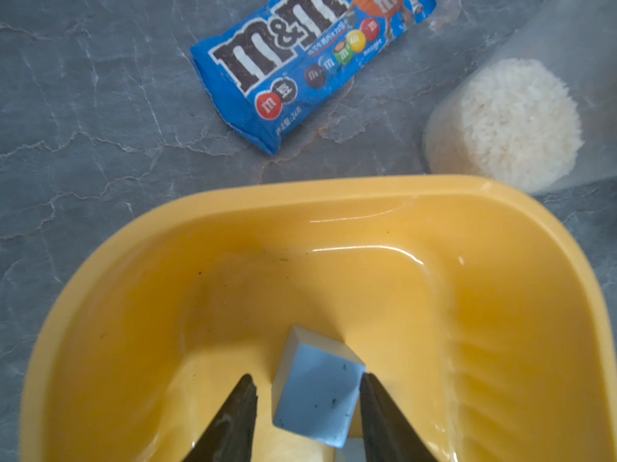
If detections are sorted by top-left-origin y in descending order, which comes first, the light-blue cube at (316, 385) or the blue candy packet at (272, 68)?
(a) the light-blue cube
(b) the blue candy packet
a
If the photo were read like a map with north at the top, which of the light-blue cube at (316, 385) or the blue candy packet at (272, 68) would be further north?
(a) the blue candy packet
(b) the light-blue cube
a
